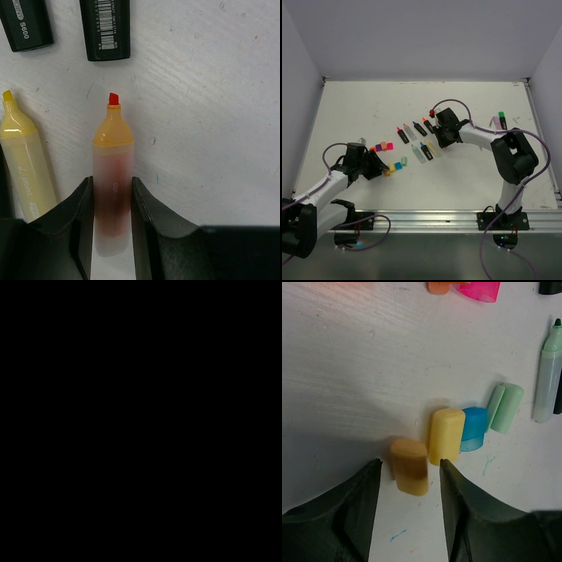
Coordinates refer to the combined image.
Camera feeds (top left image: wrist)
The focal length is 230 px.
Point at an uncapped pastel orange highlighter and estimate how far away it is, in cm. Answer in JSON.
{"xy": [112, 140], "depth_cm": 12.1}
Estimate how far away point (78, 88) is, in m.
0.14
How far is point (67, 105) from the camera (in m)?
0.14
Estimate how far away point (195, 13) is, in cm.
12.6
